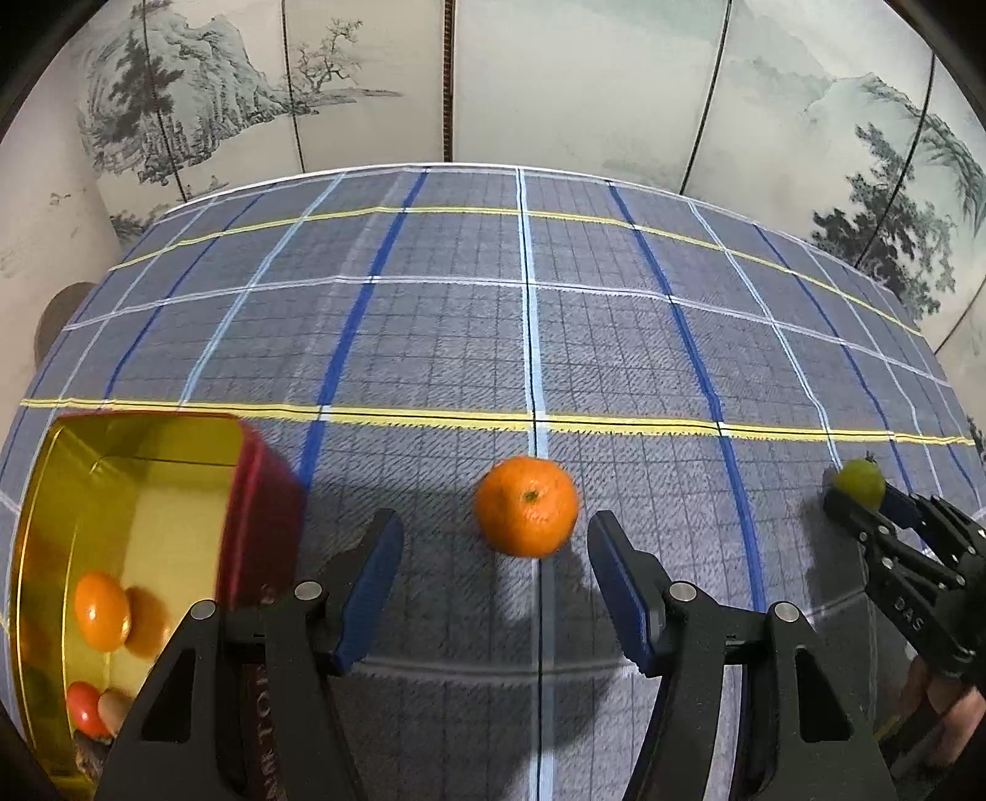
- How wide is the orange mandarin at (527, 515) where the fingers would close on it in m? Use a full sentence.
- The estimated width of the orange mandarin at (527, 515) is 0.04 meters.
